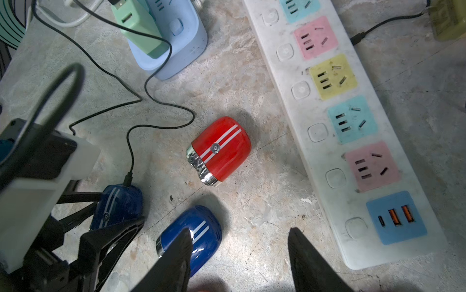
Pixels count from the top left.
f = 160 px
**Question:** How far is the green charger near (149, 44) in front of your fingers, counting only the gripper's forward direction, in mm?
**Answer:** 145

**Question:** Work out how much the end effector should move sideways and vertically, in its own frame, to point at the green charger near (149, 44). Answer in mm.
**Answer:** left: 99, then up: 99

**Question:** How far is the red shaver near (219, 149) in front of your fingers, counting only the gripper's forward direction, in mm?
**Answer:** 92

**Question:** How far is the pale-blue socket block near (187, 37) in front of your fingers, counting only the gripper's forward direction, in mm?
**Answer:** 168

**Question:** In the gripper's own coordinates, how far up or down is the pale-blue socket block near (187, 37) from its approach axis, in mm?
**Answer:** up: 107

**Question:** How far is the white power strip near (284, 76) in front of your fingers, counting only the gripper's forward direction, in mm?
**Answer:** 119

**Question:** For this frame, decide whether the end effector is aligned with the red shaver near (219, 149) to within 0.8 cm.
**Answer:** nope

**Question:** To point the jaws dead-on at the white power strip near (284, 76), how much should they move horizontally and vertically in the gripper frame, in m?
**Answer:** right: 0.048, then up: 0.071

